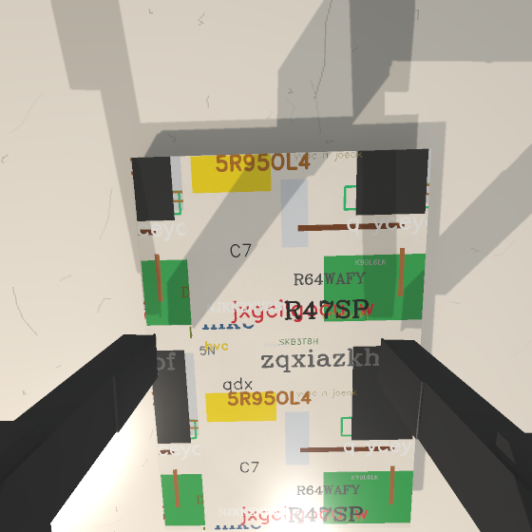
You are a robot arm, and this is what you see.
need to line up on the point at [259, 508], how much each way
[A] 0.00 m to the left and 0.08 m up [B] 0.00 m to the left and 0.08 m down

B

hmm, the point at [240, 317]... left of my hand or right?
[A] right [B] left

B

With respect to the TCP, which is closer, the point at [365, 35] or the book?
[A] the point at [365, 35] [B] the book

B

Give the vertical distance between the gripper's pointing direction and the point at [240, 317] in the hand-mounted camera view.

0.01 m up

